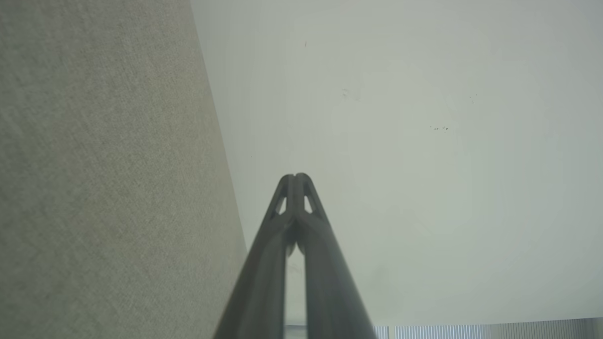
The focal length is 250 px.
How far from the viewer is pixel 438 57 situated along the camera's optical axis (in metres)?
0.517

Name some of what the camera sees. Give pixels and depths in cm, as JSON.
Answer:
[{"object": "wall", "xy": [438, 142], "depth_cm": 63.5}]

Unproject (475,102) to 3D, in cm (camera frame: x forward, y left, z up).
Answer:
(56.8, -41.7, 16.1)

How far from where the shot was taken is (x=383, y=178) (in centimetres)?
71.2

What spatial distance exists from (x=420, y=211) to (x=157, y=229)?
734 mm

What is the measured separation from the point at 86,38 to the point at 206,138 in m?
0.179

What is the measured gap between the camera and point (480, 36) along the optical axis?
489mm

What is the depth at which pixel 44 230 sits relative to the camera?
0.131 m

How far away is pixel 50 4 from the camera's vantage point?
0.126 m

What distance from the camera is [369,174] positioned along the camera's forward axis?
704mm

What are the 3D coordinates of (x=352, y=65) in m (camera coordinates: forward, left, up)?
(0.533, -0.113, 0.232)

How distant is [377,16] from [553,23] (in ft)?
1.221

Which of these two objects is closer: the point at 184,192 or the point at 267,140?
the point at 184,192

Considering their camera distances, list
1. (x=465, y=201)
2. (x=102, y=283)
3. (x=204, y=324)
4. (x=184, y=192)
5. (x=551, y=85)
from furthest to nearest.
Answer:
(x=465, y=201)
(x=551, y=85)
(x=204, y=324)
(x=184, y=192)
(x=102, y=283)

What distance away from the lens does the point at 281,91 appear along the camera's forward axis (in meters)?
0.572

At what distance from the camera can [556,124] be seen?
56.6 cm

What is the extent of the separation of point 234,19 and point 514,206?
2.977 feet

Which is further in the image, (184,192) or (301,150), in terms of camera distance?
(301,150)
